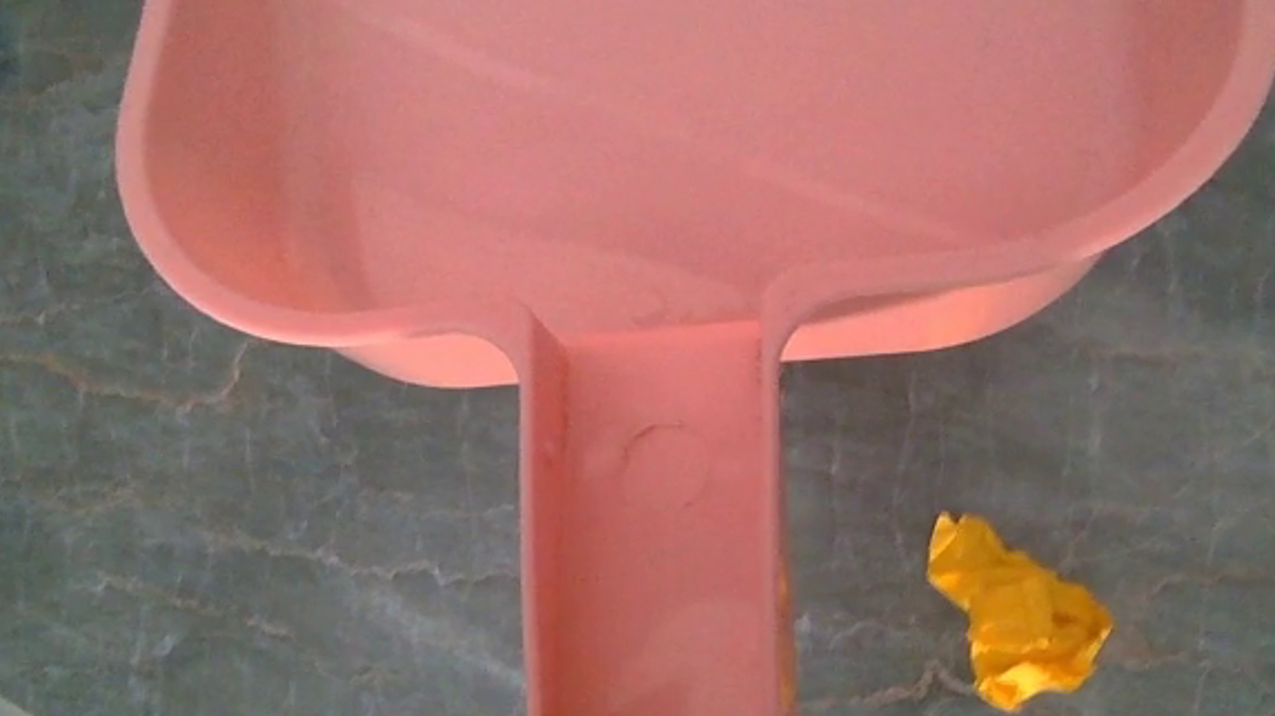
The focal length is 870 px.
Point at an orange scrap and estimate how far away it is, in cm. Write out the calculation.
Location: (1015, 610)
Edge pixels: (929, 573), (1086, 678)
Size in pixels = √((1086 - 929)² + (678 - 573)²) = 189 px
True size ≈ 4.2 cm
Depth = focal length · true size / size in pixels = 870 · 4.2 / 189 = 19.3 cm
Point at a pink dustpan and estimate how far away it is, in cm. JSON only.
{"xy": [697, 127], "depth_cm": 12.1}
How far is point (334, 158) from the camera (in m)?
0.126
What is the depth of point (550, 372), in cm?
8.6
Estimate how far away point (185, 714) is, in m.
0.275
